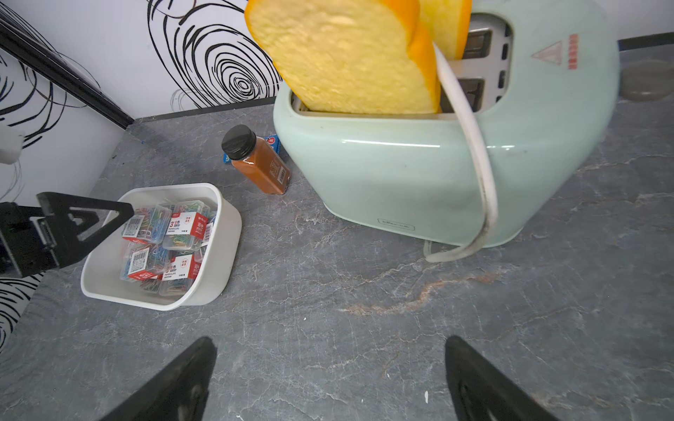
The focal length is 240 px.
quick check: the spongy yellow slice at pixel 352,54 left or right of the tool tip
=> Right.
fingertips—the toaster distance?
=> 115 mm.
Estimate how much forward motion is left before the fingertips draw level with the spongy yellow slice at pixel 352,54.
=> 84 mm.
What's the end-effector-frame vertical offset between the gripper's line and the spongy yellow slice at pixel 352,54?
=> Up: 101 mm.
